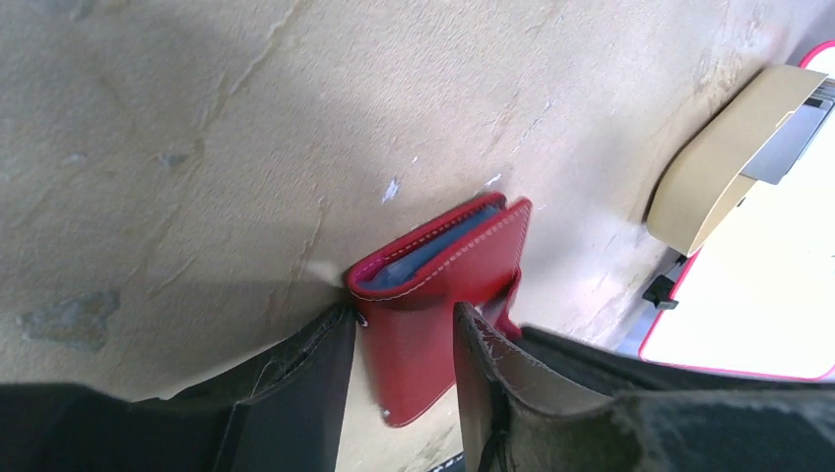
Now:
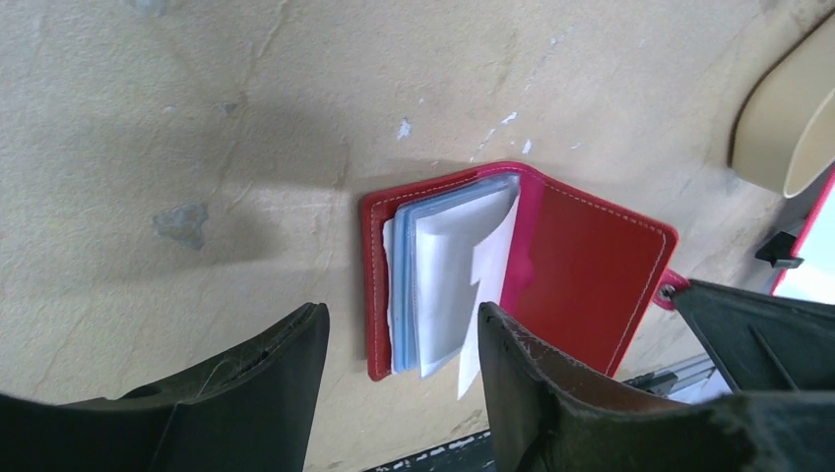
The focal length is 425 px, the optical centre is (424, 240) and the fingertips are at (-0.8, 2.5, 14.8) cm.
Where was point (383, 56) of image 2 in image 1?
[384, 106]
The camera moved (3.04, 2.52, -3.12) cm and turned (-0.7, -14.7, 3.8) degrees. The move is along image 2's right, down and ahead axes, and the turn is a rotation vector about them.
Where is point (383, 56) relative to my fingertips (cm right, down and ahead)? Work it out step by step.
In image 1: (384, 106)
Lens distortion: small
Corrected for the turn = (384, 106) rotated by (0.7, 14.7, -3.8) degrees = (485, 99)
Shift in x = 485 - 383 = 102 px
Pixels from centre = 485 - 424 = 61 px
Depth = (focal length × move right - pixels from centre × move ahead) / shift = (425 × 3.04 - 61 × (-3.12)) / 102 = (1292 - (-190.32)) / 102 = 1482.32 / 102 = 14.5 cm
Right of the camera = (x - centre x) × depth / focal length = (383 - 424) × 14.5 / 425 = -1.4 cm
Down from the camera = (y - centre y) × depth / focal length = (56 - 240) × 14.5 / 425 = -6.3 cm
From the fingertips = (right, down, depth) - fingertips = (-1.4, -6.3, 14.5) - (-0.8, 2.5, 14.8) = (-0.6, -8.8, -0.3) cm
Would the fingertips close on that exact spot? no
